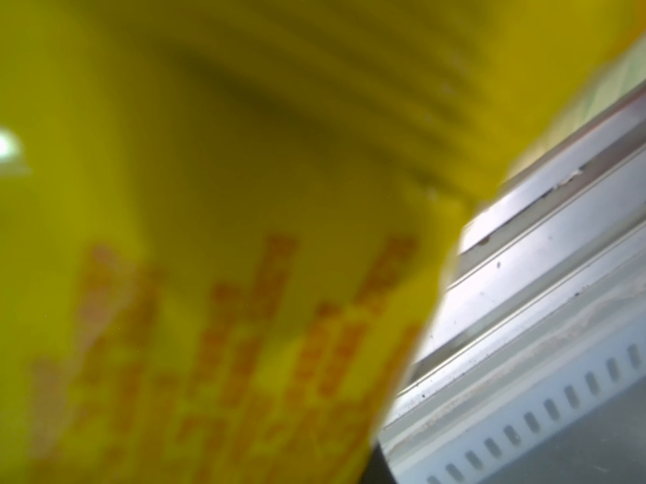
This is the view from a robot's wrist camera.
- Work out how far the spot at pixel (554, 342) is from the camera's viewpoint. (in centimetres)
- Around 11.9 cm
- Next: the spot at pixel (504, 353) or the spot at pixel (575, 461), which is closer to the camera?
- The spot at pixel (504, 353)
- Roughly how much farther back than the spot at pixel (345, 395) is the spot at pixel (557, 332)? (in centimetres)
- Around 3.6 cm
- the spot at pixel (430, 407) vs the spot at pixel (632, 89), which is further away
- The spot at pixel (430, 407)
